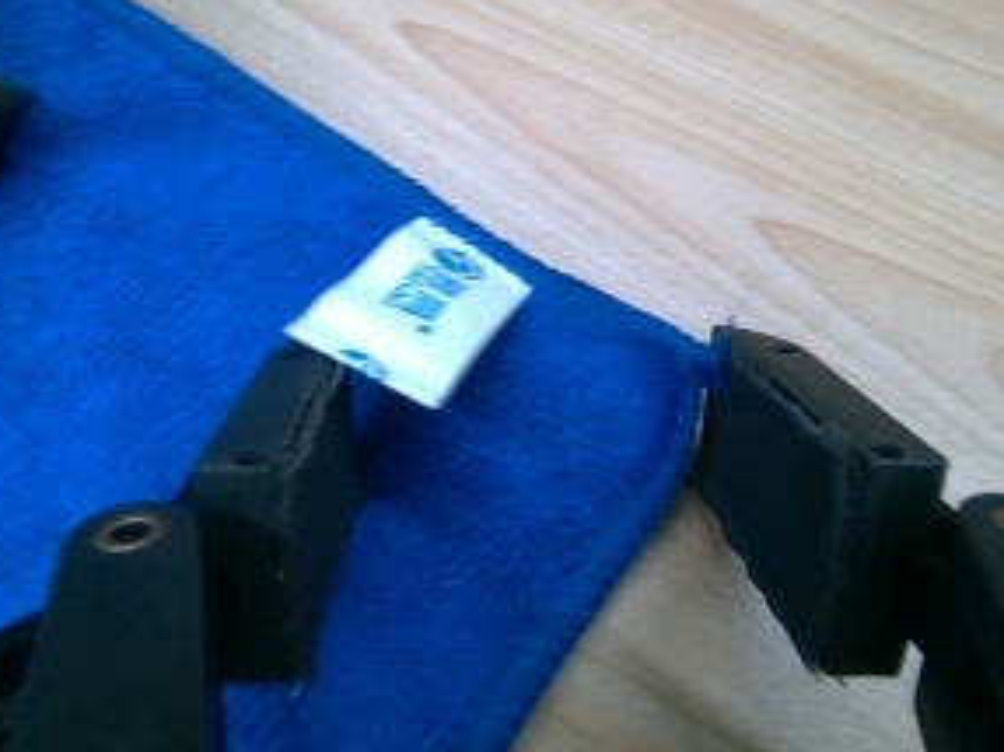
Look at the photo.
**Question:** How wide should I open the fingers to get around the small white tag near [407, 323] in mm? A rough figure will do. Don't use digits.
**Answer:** Seventeen millimetres

